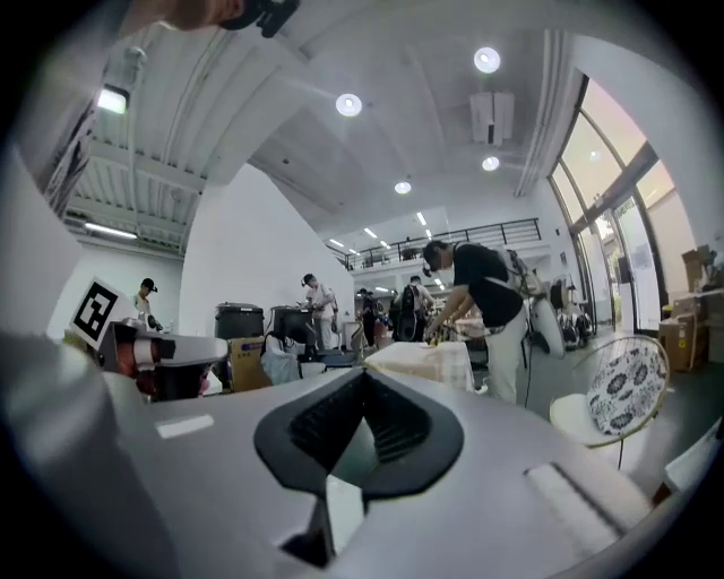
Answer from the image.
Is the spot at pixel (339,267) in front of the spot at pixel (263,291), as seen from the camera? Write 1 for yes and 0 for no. 0
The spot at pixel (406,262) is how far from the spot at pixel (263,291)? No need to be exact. About 16 feet.
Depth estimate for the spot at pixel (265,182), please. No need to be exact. About 9 feet.
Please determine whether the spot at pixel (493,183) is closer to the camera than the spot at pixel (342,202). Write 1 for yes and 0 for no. 1
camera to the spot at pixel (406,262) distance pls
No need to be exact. About 20 feet.
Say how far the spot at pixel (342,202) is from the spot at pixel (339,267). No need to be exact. About 12 feet.
